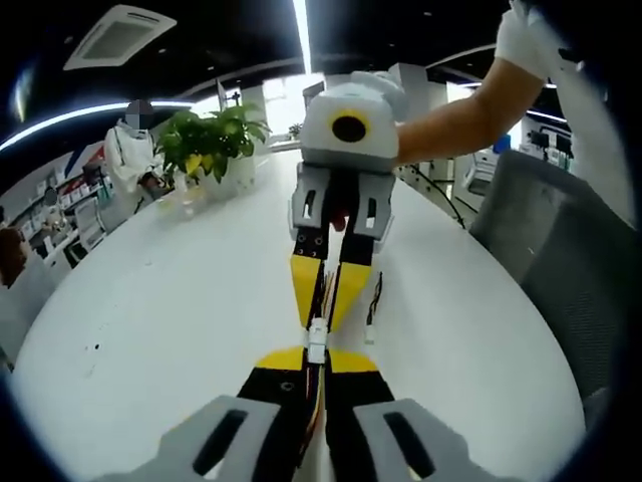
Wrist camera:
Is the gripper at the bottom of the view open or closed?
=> Closed on a white connector
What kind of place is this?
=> An office
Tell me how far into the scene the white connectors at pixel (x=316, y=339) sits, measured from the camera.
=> Around 4.8 inches
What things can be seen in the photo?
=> Two grippers, wires with white connectors, a potted plant, a table, chairs and people
